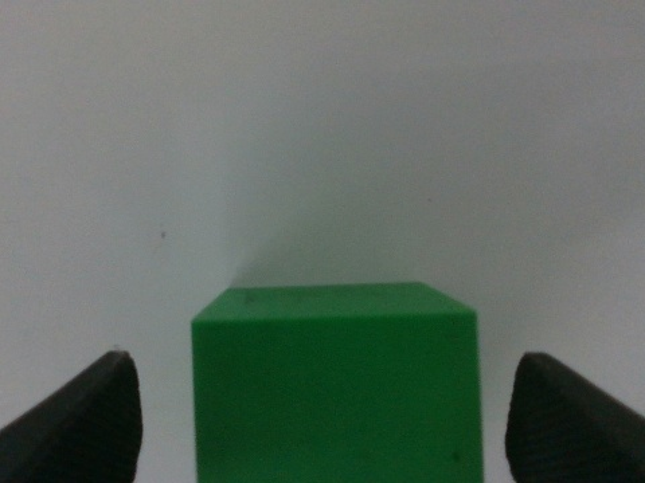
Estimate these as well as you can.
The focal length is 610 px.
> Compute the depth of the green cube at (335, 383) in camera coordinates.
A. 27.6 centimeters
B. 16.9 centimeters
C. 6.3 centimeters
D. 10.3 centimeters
D
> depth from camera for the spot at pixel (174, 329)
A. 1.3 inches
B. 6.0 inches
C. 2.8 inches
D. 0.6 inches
B
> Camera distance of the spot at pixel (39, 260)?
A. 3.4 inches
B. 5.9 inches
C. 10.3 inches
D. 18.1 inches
B
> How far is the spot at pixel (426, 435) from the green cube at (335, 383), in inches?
0.7 inches.
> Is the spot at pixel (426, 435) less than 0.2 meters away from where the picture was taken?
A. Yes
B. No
A
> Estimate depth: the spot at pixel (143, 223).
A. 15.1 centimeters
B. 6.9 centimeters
A
